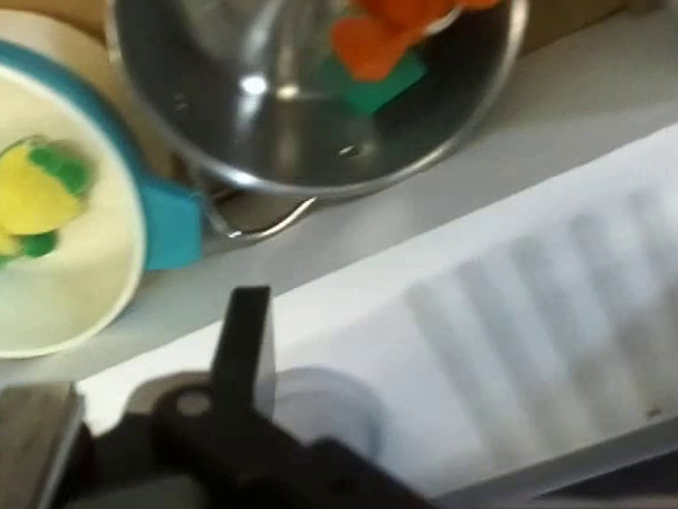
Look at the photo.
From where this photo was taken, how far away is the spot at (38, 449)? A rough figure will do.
10 centimetres
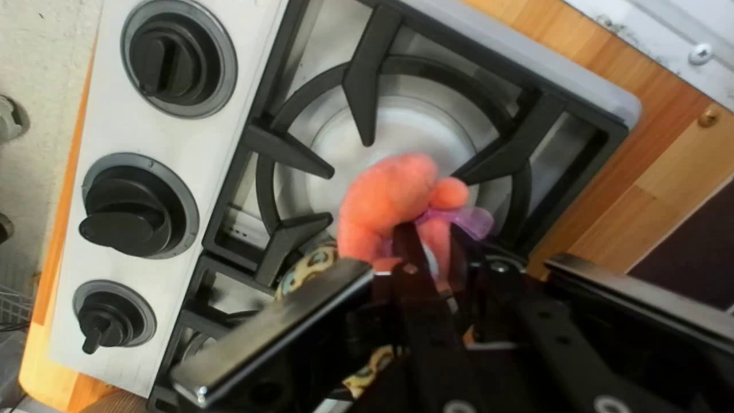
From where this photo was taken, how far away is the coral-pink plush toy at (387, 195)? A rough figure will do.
16 centimetres
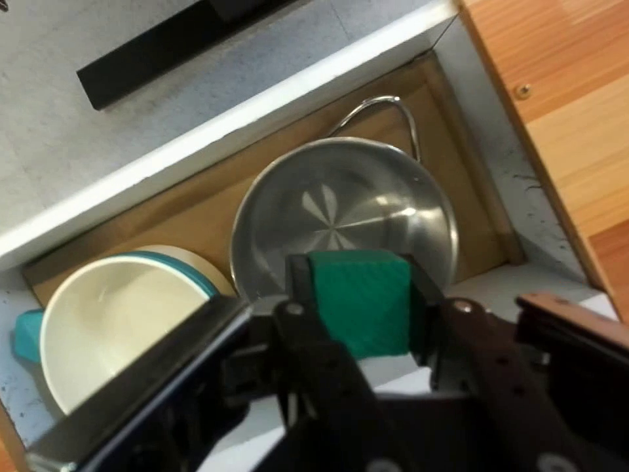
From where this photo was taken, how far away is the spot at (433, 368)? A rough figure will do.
12 centimetres
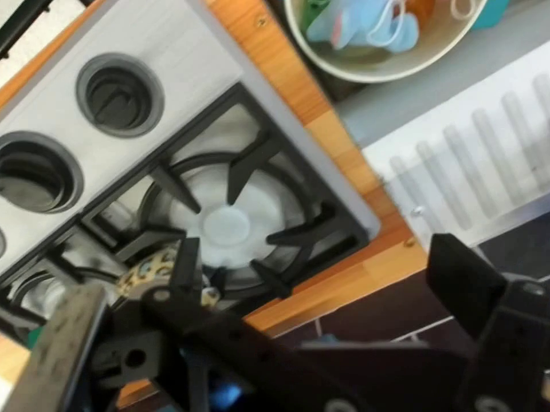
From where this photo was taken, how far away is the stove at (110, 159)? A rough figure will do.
25 centimetres
